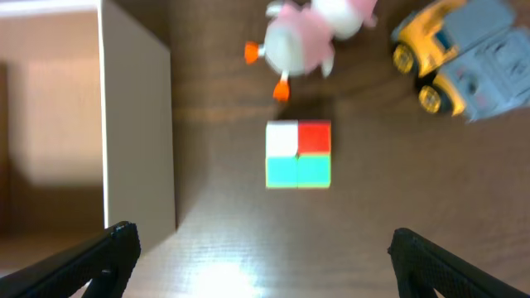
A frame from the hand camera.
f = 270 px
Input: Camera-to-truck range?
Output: 18.4cm
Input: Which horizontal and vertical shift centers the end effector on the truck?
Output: Right: 13.6cm and up: 5.7cm
